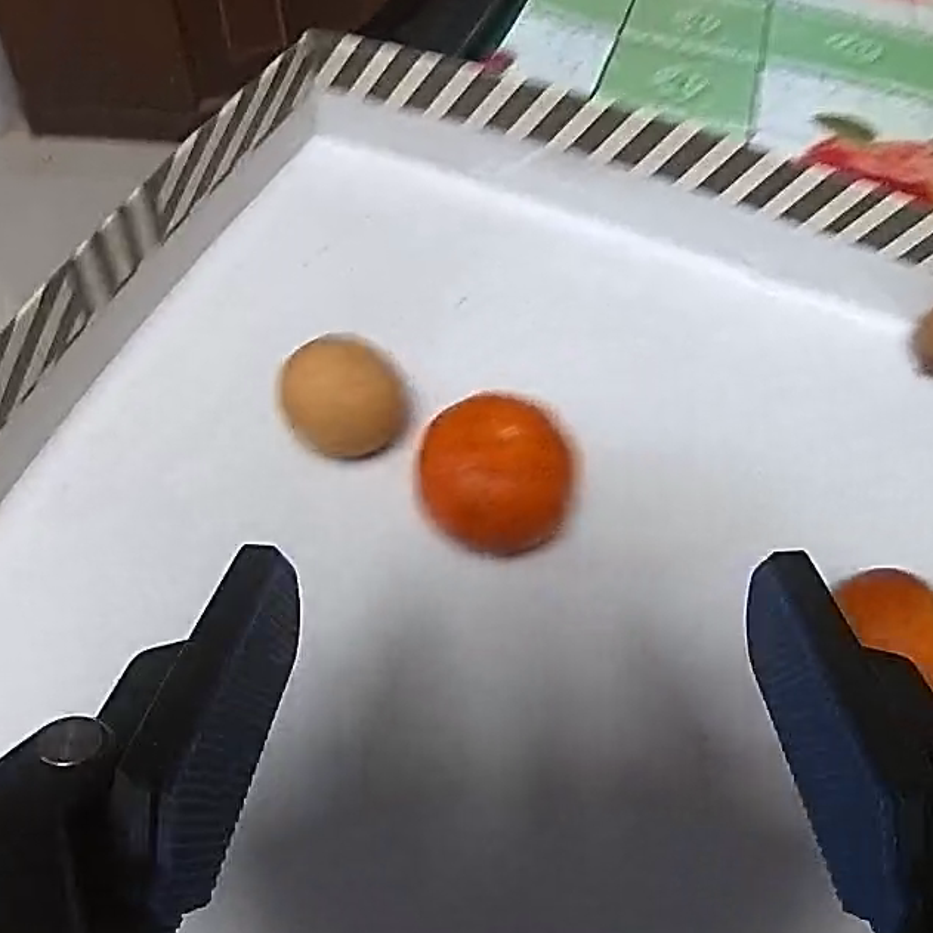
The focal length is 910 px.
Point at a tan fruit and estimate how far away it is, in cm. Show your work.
Position in the image: (343, 395)
Edge pixels: (304, 343), (382, 454)
Apparent size = √((382 - 304)² + (454 - 343)²) = 136 px
True size ≈ 3.0 cm
Depth = focal length × true size / apparent size = 910 × 3.0 / 136 = 20.1 cm
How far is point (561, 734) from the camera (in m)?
0.17
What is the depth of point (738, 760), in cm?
16.2
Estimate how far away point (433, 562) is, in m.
0.19
